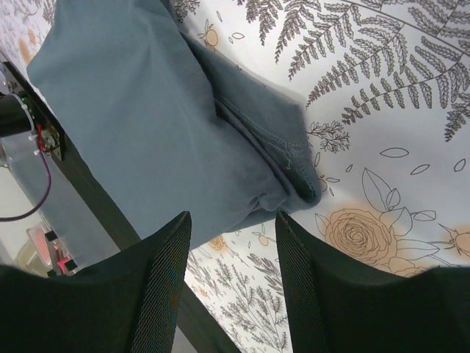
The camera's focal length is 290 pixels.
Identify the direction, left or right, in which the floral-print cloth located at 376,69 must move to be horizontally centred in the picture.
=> Left
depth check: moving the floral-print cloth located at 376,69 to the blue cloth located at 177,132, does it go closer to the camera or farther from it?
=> Farther
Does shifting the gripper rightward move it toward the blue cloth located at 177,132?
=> No
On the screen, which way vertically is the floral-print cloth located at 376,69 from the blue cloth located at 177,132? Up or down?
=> Up
